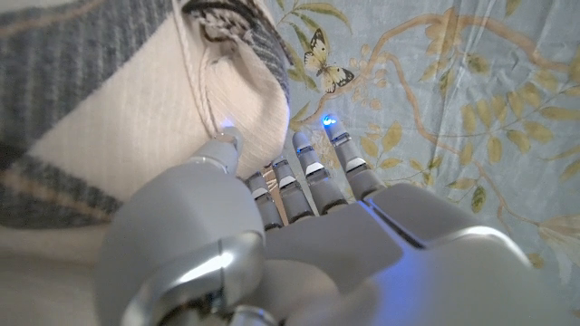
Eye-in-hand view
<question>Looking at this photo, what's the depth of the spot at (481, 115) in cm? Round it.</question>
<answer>About 25 cm</answer>
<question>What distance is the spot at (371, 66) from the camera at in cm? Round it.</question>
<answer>About 28 cm</answer>
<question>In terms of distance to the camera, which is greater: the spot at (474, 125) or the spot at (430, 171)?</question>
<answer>The spot at (430, 171)</answer>
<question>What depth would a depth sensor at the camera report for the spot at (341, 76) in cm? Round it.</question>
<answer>About 30 cm</answer>
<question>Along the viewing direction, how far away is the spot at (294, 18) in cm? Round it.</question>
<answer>About 30 cm</answer>
